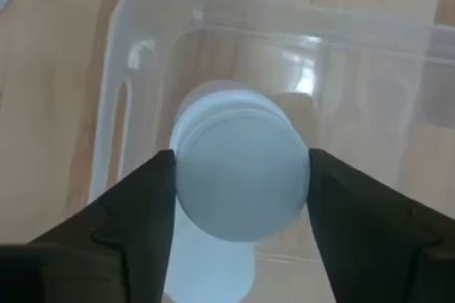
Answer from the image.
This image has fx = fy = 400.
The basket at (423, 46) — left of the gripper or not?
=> no
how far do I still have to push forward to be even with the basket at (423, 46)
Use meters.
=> Close to 0.112 m.
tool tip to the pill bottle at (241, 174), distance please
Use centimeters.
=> The gap is 0.6 cm.
